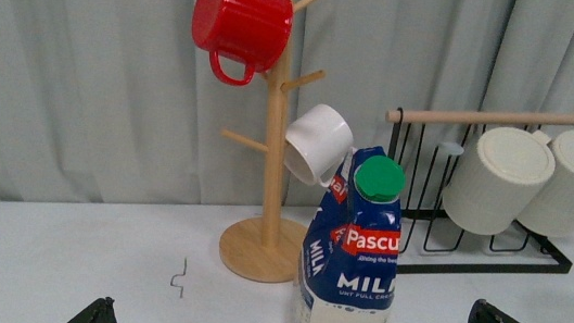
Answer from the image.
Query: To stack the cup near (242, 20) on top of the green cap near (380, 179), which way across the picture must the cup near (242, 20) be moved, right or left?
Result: right
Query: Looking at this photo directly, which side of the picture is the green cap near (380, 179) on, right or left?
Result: right
